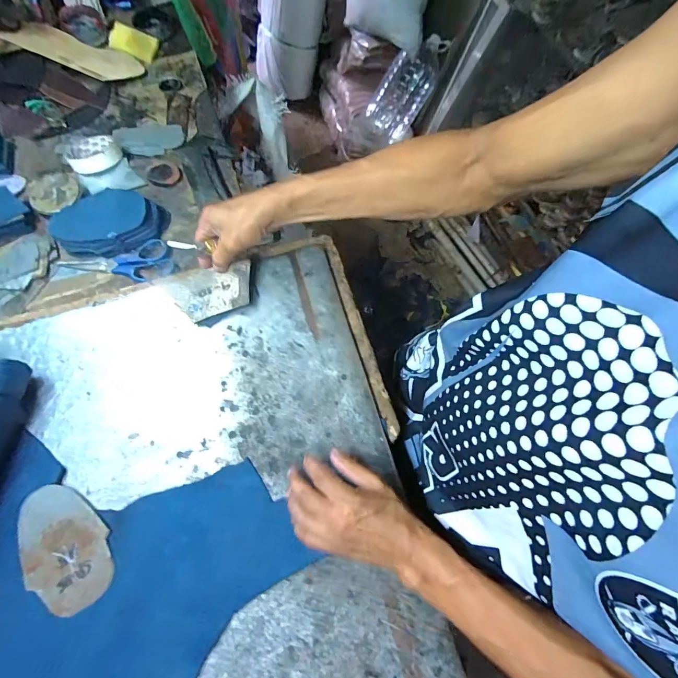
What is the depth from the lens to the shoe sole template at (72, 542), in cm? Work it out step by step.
Opposite edges: (65, 485), (65, 617)
Real span across the view ≈ 14.9 cm
Apparent span = 617 - 485 = 132 px
Focal length ≈ 360 px
Depth = focal length × real span / apparent span = 360 × 14.9 / 132 = 40.6 cm
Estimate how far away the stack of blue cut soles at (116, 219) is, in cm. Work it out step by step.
Opposite edges: (55, 241), (162, 207)
Real span across the view ≈ 17.6 cm
Apparent span = √((162 - 55)² + (241 - 207)²) = 112 px
Depth = focal length × real span / apparent span = 360 × 17.6 / 112 = 56.6 cm
